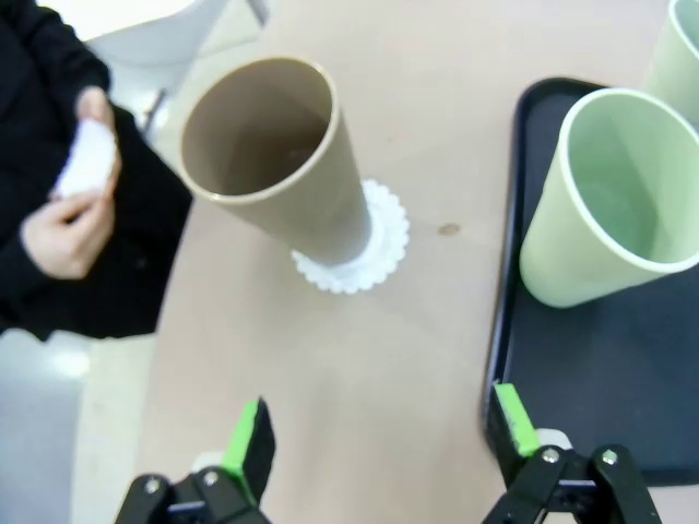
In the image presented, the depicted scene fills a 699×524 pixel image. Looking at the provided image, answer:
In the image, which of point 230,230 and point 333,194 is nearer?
point 333,194

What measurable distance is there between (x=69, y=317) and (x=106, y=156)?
0.23 m

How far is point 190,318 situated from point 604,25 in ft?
1.92

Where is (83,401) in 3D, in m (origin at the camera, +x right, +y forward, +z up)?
(-1.045, 1.268, -0.524)

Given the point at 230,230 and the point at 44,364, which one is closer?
the point at 230,230

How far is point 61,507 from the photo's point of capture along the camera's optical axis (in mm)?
1138

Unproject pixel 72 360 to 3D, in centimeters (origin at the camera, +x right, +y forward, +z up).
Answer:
(-112.8, 132.8, -37.8)

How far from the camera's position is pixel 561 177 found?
0.16 meters

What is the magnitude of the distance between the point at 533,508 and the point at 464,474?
216 millimetres

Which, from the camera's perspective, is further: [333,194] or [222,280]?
[222,280]

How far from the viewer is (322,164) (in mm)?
175

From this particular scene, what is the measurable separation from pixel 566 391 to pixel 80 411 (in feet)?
5.43

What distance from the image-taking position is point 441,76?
14.59 inches

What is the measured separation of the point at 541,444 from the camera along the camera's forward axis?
97mm

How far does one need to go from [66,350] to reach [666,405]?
6.007 ft

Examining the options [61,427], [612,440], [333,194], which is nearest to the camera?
[333,194]

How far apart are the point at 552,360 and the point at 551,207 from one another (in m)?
0.14

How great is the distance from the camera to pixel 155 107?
5.337 ft

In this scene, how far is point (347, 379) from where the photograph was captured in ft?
0.98

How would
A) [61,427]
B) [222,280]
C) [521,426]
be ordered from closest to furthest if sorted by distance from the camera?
[521,426]
[222,280]
[61,427]

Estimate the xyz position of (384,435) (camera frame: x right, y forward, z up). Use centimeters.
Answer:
(2.7, 28.0, -12.4)

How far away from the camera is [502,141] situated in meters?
0.34

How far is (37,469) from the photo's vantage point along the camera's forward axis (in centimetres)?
120.7
